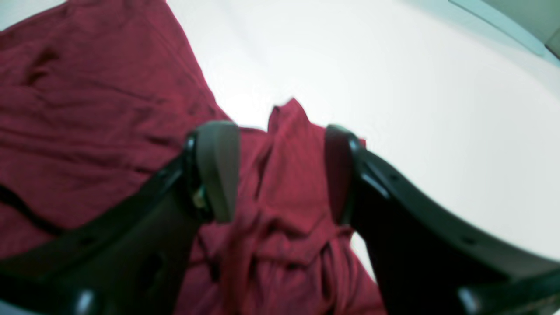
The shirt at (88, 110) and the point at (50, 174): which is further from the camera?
the shirt at (88, 110)
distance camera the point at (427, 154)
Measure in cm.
24.3 centimeters
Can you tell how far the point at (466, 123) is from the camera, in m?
0.271 meters
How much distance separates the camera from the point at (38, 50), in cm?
23.1 centimeters
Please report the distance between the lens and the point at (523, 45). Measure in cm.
36.6 centimeters
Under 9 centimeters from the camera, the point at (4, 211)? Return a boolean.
false
